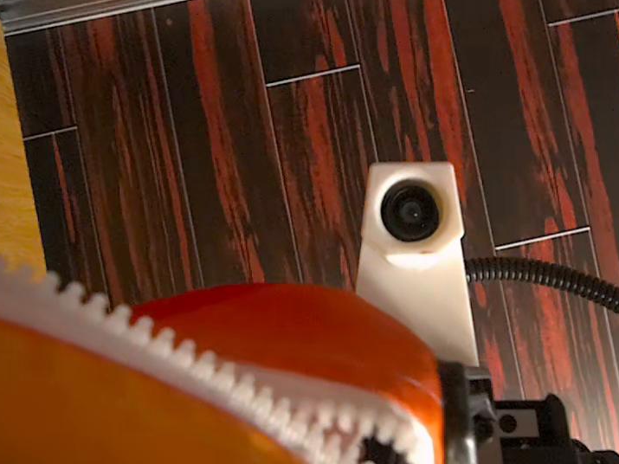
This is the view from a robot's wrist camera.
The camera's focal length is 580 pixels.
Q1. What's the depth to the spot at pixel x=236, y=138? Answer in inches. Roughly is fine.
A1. The range from the camera to the spot at pixel x=236, y=138 is 27 in.

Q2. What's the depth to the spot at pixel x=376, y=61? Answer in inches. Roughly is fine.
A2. The range from the camera to the spot at pixel x=376, y=61 is 27 in.

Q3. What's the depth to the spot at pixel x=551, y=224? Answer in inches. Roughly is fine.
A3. The range from the camera to the spot at pixel x=551, y=224 is 25 in.

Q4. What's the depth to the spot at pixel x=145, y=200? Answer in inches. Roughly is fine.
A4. The range from the camera to the spot at pixel x=145, y=200 is 28 in.

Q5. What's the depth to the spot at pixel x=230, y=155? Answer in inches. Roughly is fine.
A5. The range from the camera to the spot at pixel x=230, y=155 is 27 in.

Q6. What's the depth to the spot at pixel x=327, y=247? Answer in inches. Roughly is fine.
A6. The range from the camera to the spot at pixel x=327, y=247 is 26 in.

